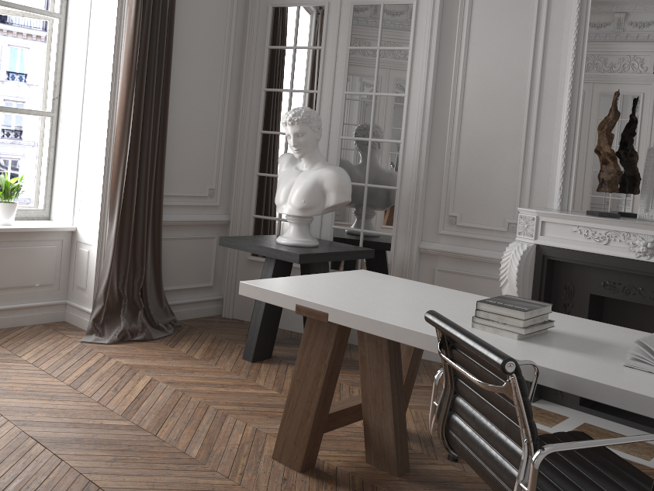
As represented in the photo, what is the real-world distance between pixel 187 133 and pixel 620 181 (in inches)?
120

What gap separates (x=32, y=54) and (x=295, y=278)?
5671 mm

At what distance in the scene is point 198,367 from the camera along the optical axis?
4268 mm

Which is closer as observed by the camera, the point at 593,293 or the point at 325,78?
the point at 593,293

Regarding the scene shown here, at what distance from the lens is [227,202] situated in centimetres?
556

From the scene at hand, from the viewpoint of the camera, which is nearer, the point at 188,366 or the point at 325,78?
the point at 188,366

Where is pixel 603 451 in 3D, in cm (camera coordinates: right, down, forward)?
(80, 59, 208)

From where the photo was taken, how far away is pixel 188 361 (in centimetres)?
437

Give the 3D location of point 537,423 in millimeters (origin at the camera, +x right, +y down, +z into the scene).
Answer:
(1139, 959, 3864)

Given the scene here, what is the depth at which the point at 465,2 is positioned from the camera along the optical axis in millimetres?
4623

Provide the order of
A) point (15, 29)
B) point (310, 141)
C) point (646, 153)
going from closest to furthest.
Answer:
1. point (646, 153)
2. point (310, 141)
3. point (15, 29)

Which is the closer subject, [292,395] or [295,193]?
[292,395]

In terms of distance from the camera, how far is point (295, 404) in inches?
119

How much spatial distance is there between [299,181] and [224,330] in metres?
1.38

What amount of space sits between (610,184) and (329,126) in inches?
79.8

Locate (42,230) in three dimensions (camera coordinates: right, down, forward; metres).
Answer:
(-1.97, -0.10, 4.73)

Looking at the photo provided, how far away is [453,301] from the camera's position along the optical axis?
3.12m

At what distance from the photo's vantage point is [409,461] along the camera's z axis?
314 cm

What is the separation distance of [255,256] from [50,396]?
2159mm

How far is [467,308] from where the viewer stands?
299 centimetres

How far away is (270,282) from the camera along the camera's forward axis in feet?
10.3

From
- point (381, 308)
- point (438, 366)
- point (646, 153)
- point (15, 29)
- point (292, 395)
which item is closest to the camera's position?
point (381, 308)

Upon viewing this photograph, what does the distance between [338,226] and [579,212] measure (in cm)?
170
